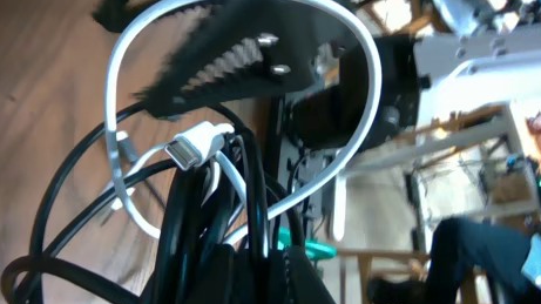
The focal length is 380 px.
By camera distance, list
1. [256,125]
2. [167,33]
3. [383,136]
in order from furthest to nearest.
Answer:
[256,125]
[167,33]
[383,136]

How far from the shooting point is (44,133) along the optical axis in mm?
264

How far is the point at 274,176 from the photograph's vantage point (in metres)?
0.386

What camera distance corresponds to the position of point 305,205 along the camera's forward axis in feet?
1.305

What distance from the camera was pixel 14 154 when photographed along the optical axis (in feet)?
0.810

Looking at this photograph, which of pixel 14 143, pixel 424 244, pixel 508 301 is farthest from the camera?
pixel 424 244

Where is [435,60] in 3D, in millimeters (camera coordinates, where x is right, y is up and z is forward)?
(140, 78, 321)

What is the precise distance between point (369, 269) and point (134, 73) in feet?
4.565

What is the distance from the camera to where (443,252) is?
111.6 centimetres

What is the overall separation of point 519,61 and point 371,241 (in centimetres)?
183.7

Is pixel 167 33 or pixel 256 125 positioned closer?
pixel 167 33

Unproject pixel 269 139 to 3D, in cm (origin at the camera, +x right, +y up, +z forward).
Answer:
(-0.1, 1.4, 41.7)

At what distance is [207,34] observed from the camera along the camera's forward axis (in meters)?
0.143

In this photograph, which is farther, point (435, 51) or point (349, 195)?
point (349, 195)

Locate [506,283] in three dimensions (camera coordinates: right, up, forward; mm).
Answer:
(663, -369, 1089)

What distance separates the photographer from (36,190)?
9.88 inches

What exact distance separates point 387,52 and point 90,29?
0.842ft

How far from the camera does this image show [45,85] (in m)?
0.274

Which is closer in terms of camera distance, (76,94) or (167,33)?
(76,94)

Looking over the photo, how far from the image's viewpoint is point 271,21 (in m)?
0.142

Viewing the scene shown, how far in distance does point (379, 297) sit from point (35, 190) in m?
1.369

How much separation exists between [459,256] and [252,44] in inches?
43.96

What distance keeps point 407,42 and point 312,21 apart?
22.1 cm
